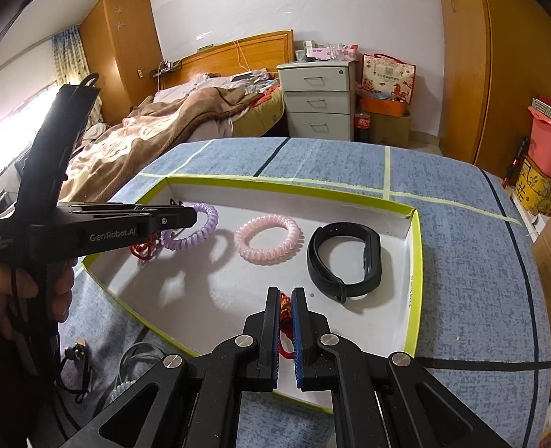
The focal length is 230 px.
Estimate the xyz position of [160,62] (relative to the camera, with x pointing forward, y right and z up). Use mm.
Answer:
(1760, -1217, 1713)

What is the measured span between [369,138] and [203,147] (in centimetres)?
130.1

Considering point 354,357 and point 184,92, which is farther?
point 184,92

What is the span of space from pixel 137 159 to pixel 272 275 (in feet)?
2.252

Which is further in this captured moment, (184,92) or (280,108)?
(184,92)

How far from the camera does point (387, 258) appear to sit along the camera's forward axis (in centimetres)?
16.3

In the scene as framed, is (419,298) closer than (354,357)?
No

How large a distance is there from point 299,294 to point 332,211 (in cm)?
10.3

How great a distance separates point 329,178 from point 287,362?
0.199m

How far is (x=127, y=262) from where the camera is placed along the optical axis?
0.207 meters

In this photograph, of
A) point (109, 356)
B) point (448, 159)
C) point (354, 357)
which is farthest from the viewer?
point (448, 159)

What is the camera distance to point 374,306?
5.38 inches

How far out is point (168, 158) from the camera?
0.400 m

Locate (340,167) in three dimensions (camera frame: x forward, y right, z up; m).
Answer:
(0.267, 0.078, 0.069)

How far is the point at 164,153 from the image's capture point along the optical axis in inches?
25.85

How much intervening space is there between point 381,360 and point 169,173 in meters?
0.379

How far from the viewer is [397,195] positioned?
0.712 feet

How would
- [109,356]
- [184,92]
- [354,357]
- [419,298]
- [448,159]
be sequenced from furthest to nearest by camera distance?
[184,92]
[448,159]
[109,356]
[419,298]
[354,357]

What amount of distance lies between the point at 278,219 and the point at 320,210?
0.039 metres

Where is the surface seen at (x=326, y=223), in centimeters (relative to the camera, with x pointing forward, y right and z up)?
(20.1, 4.5, 0.1)

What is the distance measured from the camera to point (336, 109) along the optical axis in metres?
1.147

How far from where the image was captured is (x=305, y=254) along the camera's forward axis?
0.179 meters

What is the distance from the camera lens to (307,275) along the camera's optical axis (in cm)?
16.5
